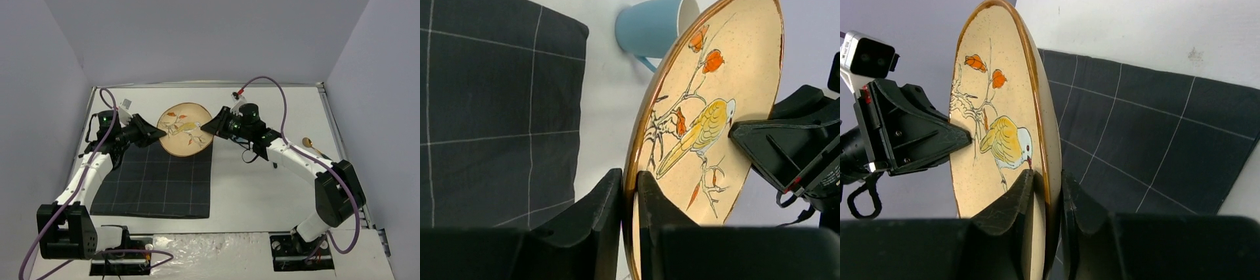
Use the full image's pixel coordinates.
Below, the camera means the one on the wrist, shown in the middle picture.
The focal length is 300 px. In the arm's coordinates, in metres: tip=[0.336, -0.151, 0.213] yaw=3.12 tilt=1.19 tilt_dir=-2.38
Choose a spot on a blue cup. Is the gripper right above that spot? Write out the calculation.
Blue cup: at (649, 24)
Spot straight below the gripper: (436, 141)
Error right in the picture: about 0.234 m
Error up in the picture: about 0.124 m
Picture right, in the arm's axes = (cos(yaw), sin(yaw)) = (cos(3.12), sin(3.12)) = (-1.000, 0.022)
Picture up, in the arm's axes = (-sin(yaw), cos(yaw)) = (-0.022, -1.000)
Move = error right * picture right + error up * picture up = 0.234 * (-1.000, 0.022) + 0.124 * (-0.022, -1.000) = (-0.237, -0.119) m
Goal = tip + move = (0.336, -0.151) + (-0.237, -0.119) = (0.099, -0.270) m
Distance to move = sqrt((-0.237)^2 + (-0.119)^2) = 0.265 m
Lined up (within 0.02 m)? 0.265 >= 0.02, so no
